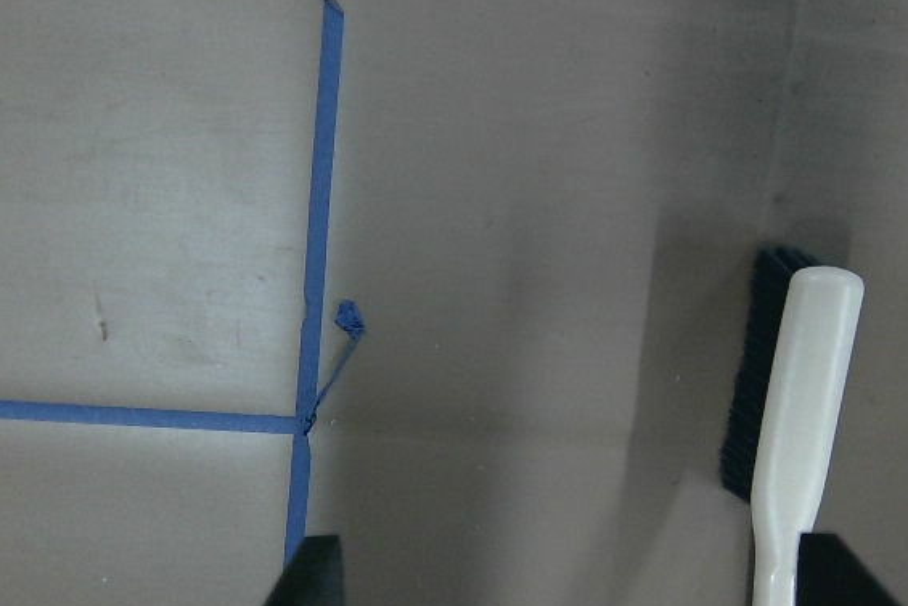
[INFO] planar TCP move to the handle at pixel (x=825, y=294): Right by 13.9 centimeters, up by 3.0 centimeters
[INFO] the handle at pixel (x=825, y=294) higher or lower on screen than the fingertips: Higher
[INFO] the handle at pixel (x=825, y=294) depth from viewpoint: 36.5 centimeters
